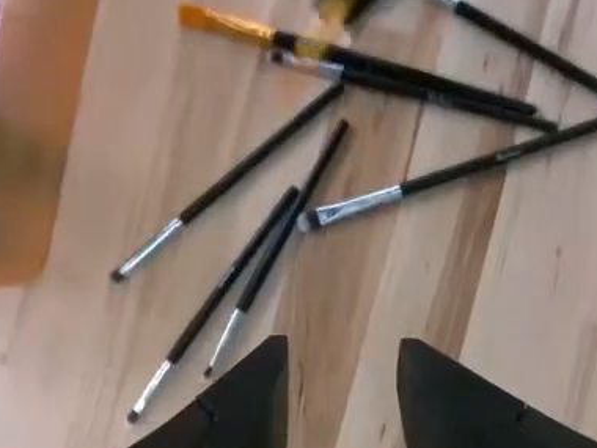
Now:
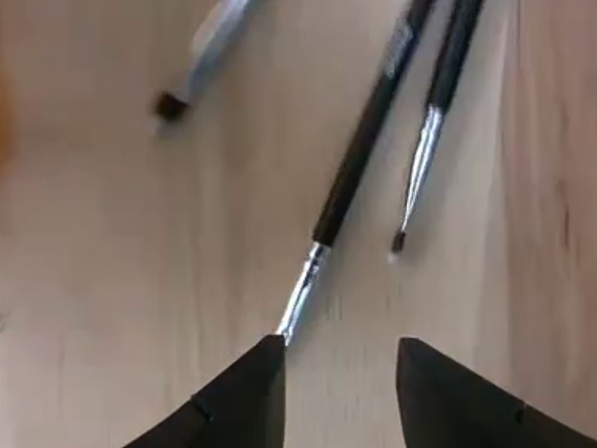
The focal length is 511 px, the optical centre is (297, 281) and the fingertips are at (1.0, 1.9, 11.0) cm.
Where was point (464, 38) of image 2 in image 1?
[258, 279]
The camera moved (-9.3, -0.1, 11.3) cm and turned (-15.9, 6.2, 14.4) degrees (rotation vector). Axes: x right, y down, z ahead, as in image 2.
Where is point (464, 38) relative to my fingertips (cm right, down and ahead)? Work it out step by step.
Match in image 1: (258, 279)
Lens distortion: small
With the camera's turn undone = (258, 279) rotated by (15.9, -6.2, -14.4) degrees = (182, 151)
Shift in x = 182 - 464 = -282 px
Pixels from centre = 182 - 297 = -115 px
Depth = (focal length · move right - pixels from centre · move ahead) / shift = (511 · (-9.3) - (-115) · 11.3) / (-282) = (-4752.3 - (-1299.5)) / (-282) = -3452.8 / (-282) = 12.2 cm
Right of the camera = (x - centre x) · depth / focal length = (464 - 297) · 12.2 / 511 = 4.0 cm
Down from the camera = (y - centre y) · depth / focal length = (38 - 281) · 12.2 / 511 = -5.8 cm
Offset = (right, down, depth) - fingertips = (4.0, -5.8, 12.2) - (1.0, 1.9, 11.0) = (3.0, -7.7, 1.2) cm
Would the fingertips close on that exact spot? no
